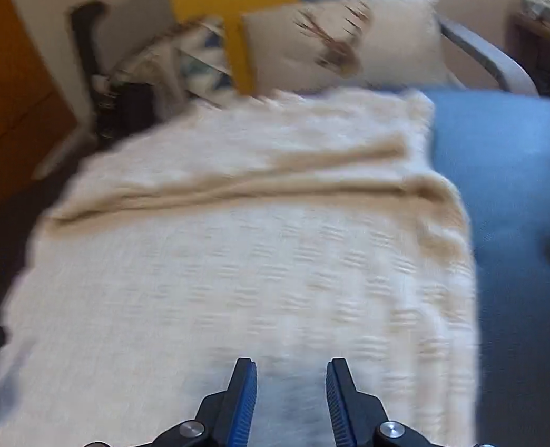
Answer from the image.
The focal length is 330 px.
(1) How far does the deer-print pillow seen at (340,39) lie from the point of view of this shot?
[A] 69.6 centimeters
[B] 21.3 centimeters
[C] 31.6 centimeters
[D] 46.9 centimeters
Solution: [A]
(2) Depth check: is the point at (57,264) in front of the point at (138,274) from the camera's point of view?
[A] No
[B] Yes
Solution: [A]
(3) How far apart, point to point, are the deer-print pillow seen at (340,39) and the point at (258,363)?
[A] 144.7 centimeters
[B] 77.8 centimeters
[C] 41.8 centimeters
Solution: [B]
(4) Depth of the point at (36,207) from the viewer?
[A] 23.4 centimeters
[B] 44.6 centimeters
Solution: [B]
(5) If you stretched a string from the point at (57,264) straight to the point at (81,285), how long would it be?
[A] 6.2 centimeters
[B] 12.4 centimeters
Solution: [A]
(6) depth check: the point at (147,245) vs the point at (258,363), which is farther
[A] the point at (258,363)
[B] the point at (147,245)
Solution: [B]
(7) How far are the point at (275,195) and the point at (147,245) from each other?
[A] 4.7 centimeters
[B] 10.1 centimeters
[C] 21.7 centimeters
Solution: [B]
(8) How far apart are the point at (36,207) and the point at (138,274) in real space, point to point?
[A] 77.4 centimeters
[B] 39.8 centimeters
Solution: [B]
